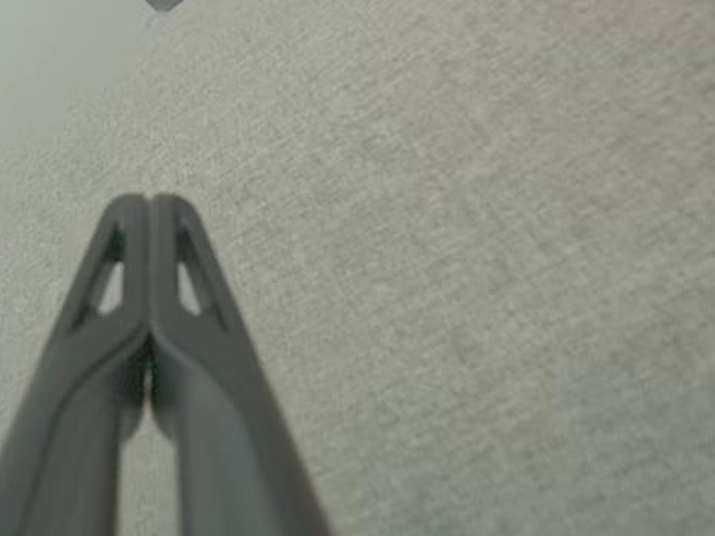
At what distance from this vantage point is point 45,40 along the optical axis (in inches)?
25.62

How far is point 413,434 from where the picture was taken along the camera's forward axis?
0.17 metres

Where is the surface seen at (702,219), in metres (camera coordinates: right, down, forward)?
(0.066, -0.011, 0.168)

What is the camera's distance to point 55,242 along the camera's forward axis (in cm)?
28.3

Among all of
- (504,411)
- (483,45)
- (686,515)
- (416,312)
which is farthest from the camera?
(483,45)

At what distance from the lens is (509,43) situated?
0.717ft

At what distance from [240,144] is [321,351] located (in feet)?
0.31

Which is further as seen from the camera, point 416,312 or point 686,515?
point 416,312

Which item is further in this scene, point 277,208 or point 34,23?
point 34,23

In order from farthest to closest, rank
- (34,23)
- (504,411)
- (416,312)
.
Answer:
(34,23) → (416,312) → (504,411)

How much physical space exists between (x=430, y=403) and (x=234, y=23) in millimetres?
205

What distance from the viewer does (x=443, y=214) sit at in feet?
0.65

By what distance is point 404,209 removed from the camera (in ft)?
0.67

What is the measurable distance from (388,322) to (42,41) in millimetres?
598

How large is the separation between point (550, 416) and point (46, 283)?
188mm

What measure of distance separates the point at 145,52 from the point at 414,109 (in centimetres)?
18.9

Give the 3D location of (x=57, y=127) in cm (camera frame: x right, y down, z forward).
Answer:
(-14.9, -7.0, 35.0)

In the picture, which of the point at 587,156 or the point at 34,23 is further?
the point at 34,23

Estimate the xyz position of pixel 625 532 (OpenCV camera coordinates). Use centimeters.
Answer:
(4.4, 4.4, 14.7)

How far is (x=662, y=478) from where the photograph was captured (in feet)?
0.49

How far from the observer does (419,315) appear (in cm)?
18.5

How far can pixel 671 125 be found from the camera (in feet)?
0.60
